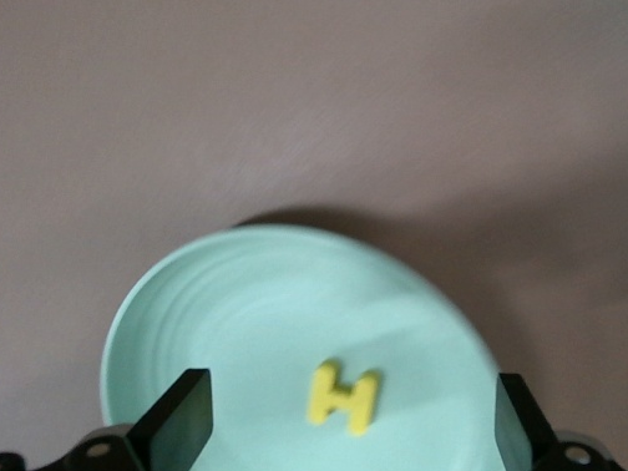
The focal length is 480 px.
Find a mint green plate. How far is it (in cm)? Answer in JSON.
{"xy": [254, 303], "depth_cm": 23.4}
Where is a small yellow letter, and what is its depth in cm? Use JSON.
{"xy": [329, 396], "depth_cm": 23.3}
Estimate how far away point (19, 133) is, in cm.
24.5
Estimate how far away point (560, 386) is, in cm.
22.1
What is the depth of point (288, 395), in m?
0.24
